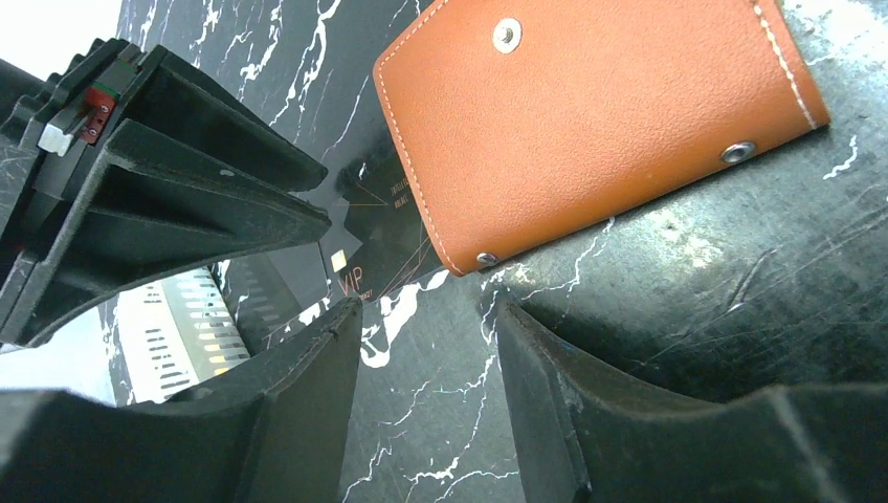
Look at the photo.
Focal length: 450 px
Prompt: Suppose you drive the end effector forward by 5 centimeters. Would you still come up short of the brown card holder at (569,105)? Return a boolean.
Response: false

Prompt: If the gripper were to line up with the brown card holder at (569,105), would it shift left or right?
Response: Looks like right.

